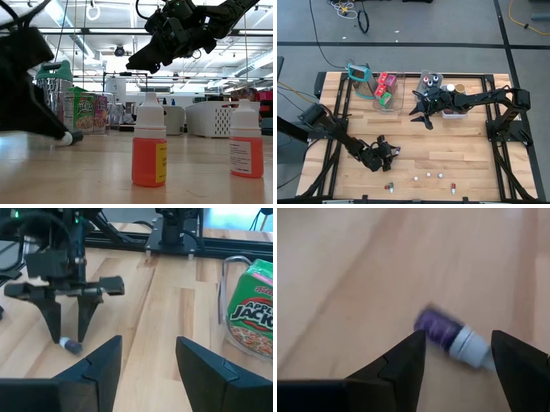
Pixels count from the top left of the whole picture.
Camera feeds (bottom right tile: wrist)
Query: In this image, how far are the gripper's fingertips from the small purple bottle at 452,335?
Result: 8 millimeters.
